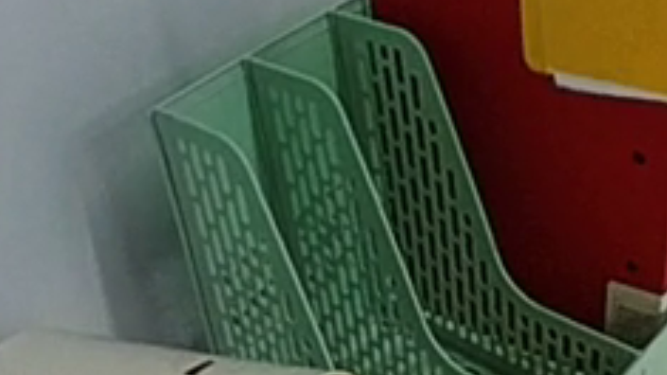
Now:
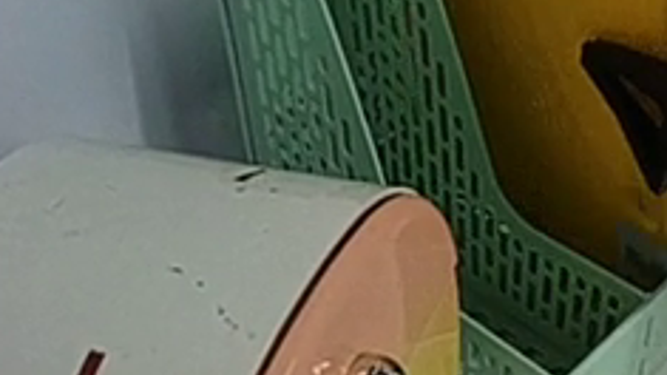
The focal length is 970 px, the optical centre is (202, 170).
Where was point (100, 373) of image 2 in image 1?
out of view
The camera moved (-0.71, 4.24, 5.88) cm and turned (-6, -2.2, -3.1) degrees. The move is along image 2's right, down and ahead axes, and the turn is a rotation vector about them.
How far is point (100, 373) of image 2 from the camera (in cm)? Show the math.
Match in image 1: out of view, so can't triangulate
Depth ≈ 31.3 cm
